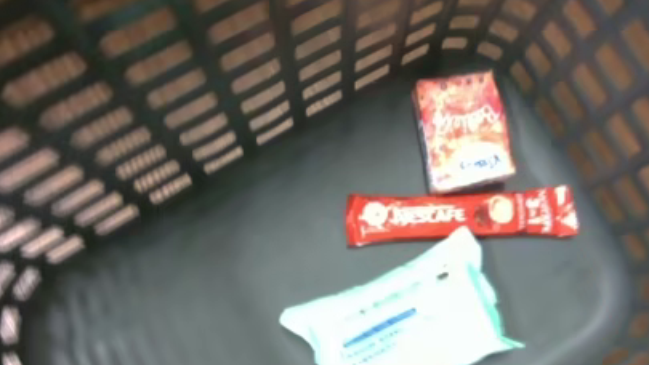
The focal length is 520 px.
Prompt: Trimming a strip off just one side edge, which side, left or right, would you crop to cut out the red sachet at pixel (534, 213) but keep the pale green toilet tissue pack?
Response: Right

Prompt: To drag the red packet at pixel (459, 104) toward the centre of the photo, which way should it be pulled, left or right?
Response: Left

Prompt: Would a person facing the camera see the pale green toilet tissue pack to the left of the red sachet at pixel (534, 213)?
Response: No

